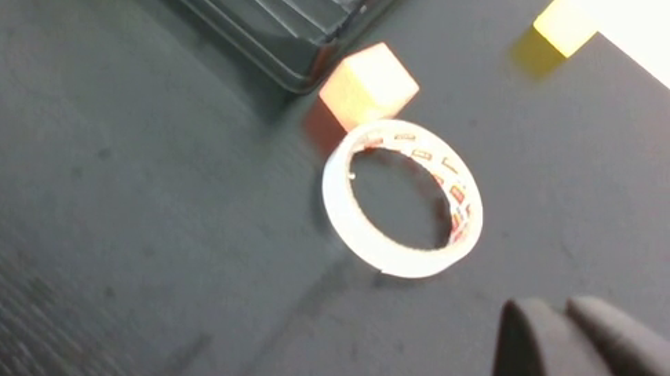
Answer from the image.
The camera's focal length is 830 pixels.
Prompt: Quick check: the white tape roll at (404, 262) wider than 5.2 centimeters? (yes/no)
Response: Yes

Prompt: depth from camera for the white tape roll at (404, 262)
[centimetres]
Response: 47.1 centimeters

